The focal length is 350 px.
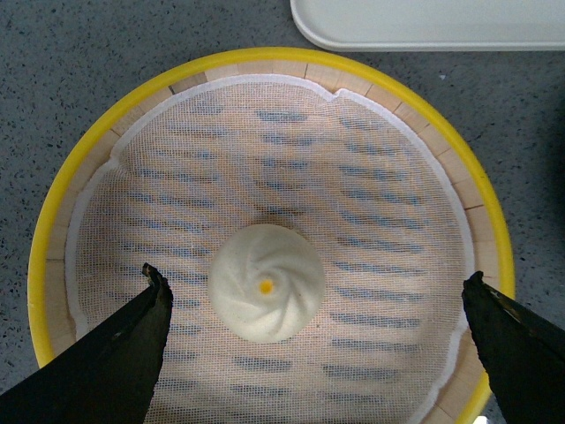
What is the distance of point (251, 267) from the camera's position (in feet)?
0.509

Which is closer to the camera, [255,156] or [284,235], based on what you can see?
[284,235]

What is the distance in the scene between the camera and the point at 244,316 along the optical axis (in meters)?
0.155

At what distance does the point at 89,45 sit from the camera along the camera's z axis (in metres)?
0.230

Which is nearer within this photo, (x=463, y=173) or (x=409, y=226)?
(x=463, y=173)

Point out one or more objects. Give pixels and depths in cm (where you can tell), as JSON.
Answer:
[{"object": "white mesh liner", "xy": [371, 177]}, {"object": "bun", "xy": [266, 294], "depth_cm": 15.1}]

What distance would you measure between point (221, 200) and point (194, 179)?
1.8 cm

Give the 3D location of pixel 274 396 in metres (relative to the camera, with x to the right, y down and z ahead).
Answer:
(-0.004, 0.091, 0.178)

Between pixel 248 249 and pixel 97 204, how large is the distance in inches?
3.17

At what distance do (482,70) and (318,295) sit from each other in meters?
0.199

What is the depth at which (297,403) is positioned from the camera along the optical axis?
177 millimetres

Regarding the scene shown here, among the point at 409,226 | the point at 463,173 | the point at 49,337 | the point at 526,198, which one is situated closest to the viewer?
the point at 49,337

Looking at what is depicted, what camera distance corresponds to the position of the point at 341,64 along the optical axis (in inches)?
6.70

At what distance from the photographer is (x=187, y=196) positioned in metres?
0.190

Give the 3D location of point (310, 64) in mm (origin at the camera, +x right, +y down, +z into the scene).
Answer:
(14, -75, 173)

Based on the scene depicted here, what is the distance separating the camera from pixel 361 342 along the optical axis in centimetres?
18.4

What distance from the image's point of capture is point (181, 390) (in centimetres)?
17.5

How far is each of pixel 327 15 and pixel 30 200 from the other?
0.221 metres
